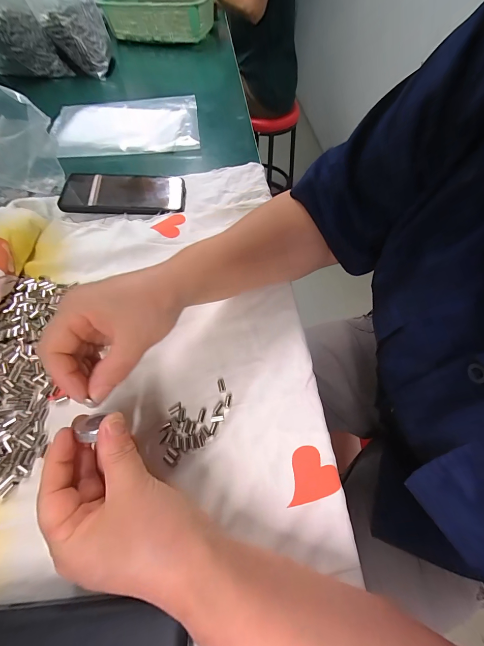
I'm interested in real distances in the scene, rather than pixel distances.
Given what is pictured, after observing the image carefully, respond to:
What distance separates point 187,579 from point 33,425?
0.626 ft

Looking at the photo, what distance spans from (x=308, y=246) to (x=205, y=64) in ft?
2.626

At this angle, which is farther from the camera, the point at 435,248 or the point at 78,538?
the point at 435,248

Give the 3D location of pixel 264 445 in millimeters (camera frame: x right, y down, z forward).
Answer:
(20, 106, 237)

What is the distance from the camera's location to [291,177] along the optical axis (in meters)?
1.621

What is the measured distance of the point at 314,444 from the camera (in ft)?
0.782

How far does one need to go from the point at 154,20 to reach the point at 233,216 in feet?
2.479

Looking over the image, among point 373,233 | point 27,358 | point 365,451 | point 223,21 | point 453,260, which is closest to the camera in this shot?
point 453,260

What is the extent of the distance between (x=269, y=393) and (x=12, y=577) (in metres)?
0.224

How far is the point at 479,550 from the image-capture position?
16.4 centimetres

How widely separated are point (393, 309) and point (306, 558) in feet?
0.689

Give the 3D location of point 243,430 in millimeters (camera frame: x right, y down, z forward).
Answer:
(2, 95, 244)

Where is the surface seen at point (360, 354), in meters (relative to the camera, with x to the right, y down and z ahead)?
(0.192, 0.052, 0.442)

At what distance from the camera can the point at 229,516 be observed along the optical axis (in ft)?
0.690

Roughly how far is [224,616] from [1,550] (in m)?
0.177

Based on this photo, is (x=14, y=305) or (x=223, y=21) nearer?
(x=14, y=305)

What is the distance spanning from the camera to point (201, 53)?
2.687 ft

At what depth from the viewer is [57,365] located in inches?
7.42

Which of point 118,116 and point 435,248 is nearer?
point 435,248

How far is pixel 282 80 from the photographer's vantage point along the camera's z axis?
113.1cm

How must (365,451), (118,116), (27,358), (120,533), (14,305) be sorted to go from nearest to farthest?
(120,533), (27,358), (14,305), (365,451), (118,116)

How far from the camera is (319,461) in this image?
231 millimetres

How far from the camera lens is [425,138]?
18.2 cm
